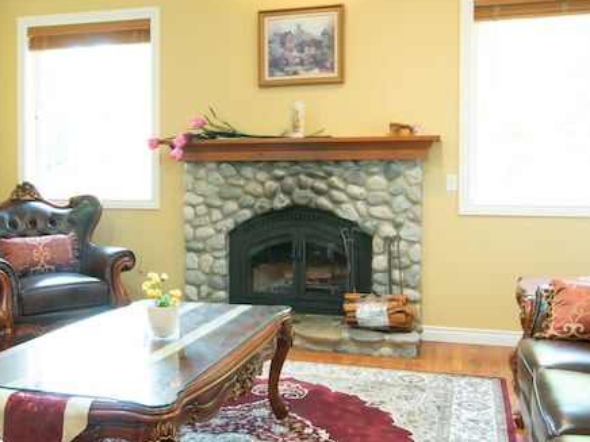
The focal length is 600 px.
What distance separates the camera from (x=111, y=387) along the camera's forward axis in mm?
1832

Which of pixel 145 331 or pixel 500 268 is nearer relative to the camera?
pixel 145 331

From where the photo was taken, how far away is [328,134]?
14.4 ft

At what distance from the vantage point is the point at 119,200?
4.78 metres

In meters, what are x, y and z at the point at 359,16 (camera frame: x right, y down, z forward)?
(0.46, -1.48, 4.31)

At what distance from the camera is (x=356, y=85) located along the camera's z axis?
14.2 feet

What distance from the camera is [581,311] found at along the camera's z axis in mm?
2463

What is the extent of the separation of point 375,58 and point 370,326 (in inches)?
74.4

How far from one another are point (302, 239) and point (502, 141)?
158 cm

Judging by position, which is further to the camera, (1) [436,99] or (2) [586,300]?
(1) [436,99]

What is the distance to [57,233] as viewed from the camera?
436cm

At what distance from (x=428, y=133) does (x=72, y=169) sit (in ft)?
9.56

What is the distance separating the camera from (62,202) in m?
4.90

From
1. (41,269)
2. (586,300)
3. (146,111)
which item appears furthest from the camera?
(146,111)

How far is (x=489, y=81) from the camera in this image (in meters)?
4.24

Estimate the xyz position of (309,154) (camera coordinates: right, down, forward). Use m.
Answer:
(0.10, -0.48, 4.30)

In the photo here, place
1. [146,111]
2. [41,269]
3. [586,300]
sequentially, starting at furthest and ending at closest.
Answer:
1. [146,111]
2. [41,269]
3. [586,300]

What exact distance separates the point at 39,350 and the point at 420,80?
10.2 feet

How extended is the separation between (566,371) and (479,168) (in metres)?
2.36

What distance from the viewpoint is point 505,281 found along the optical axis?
4234mm

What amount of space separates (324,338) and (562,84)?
7.77 ft

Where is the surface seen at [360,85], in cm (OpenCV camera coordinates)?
(47, -98, 433)

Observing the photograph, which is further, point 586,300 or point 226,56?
point 226,56
